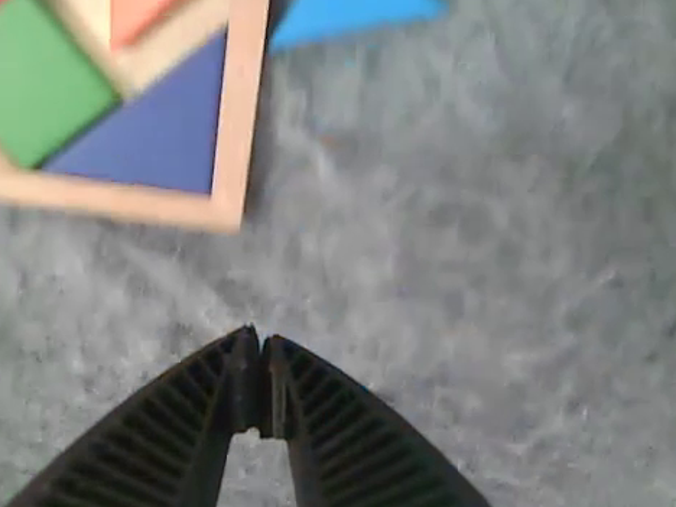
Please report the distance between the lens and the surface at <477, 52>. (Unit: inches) 7.4 inches.
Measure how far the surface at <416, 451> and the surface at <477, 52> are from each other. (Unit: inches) 5.0 inches.
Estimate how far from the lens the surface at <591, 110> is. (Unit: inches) 7.7 inches.
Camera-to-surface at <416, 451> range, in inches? 3.9 inches.
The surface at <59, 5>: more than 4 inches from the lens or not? Yes.
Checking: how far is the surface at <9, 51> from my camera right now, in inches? 6.8 inches.
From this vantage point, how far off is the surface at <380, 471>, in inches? 3.7 inches.
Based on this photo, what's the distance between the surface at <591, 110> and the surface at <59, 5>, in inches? 6.1 inches.
